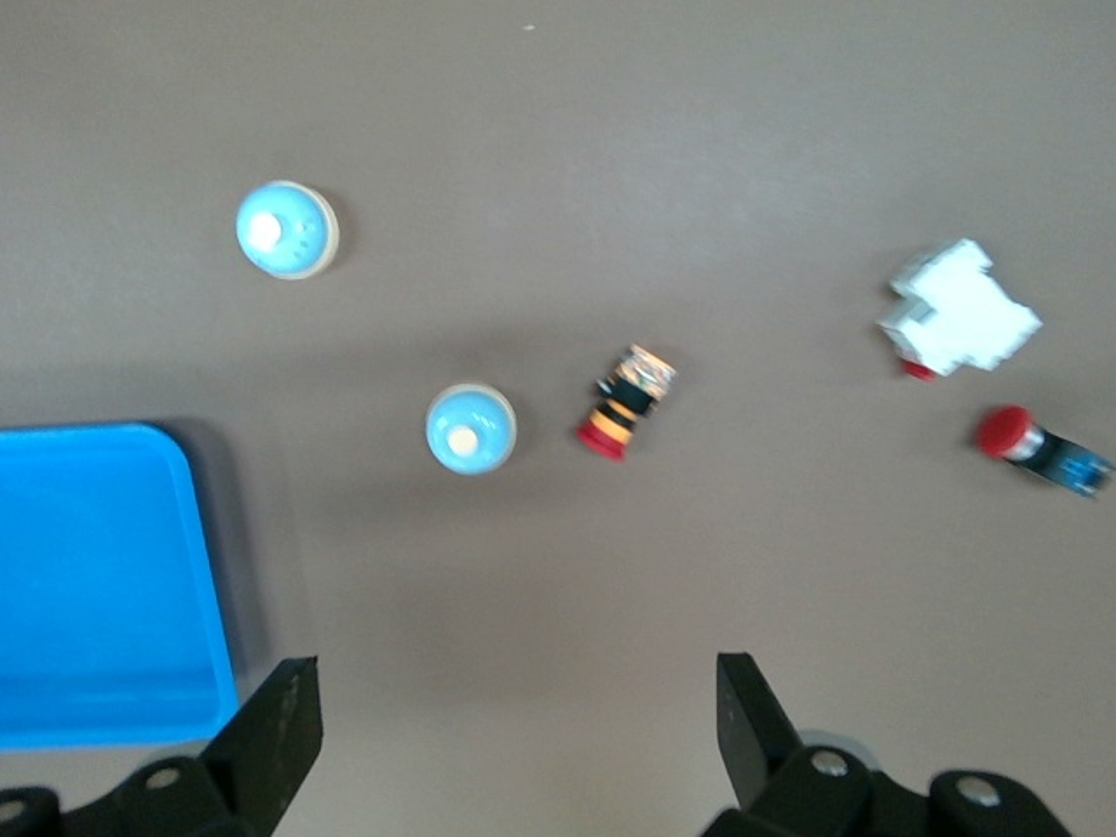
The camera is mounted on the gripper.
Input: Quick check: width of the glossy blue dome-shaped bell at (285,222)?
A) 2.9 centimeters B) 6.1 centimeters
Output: B
